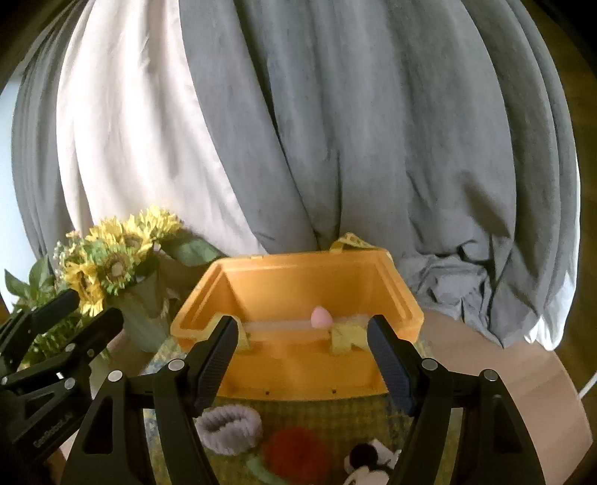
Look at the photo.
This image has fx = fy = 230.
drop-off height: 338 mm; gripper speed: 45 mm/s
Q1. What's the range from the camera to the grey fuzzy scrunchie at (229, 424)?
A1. Depth: 20.3 cm.

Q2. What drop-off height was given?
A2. The drop-off height given is 338 mm.

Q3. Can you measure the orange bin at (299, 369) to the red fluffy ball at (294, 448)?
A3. About 9.9 cm apart.

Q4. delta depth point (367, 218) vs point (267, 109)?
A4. Roughly 7.5 cm.

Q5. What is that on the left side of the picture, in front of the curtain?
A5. It is a bouquet of yellow flowers with green leaves.

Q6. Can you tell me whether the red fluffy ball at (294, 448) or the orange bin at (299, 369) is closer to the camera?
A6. The nearer one is the red fluffy ball.

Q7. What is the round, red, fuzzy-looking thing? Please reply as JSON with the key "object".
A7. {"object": "red fluffy ball"}

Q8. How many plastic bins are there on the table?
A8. Just one

